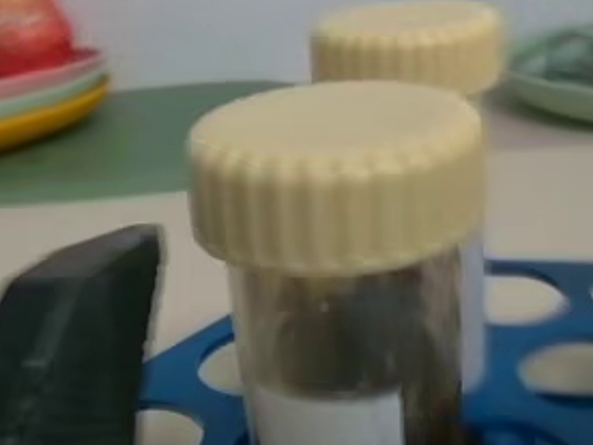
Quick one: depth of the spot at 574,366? 17.3cm
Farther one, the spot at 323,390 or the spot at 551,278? The spot at 551,278
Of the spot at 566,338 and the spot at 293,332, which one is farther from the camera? The spot at 566,338
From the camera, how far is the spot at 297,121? 9.4cm
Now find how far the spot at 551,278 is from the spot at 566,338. 2.5cm
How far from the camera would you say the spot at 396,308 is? 9.1cm
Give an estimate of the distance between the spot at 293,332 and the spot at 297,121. 2.3cm
